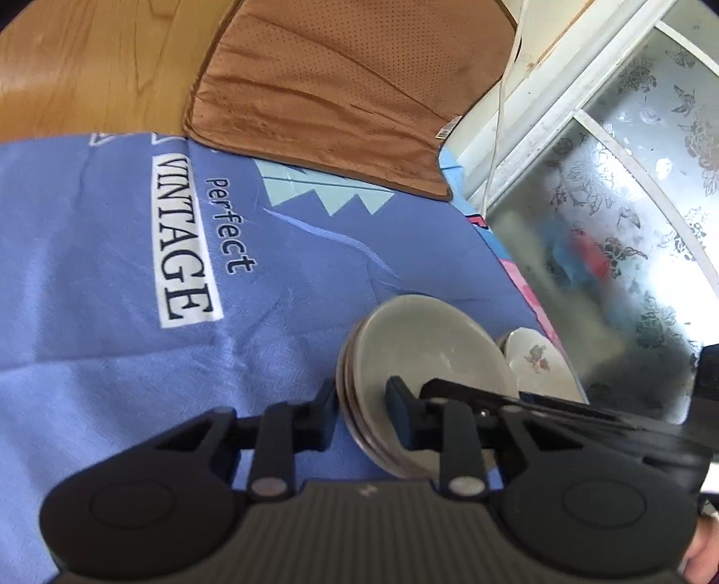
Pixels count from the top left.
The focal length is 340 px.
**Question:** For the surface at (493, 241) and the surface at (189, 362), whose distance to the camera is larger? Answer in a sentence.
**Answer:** The surface at (493, 241) is more distant.

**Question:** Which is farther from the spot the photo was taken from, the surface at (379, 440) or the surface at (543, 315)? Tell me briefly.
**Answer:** Looks like the surface at (543, 315).

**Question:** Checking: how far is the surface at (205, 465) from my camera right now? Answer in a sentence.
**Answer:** The camera is 63 mm from the surface at (205, 465).

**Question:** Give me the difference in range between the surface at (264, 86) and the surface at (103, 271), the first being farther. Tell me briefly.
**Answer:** Close to 147 mm.

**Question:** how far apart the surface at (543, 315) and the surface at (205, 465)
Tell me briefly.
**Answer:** Roughly 413 mm.

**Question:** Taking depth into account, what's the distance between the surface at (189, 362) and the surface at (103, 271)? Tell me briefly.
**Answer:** Approximately 77 mm.

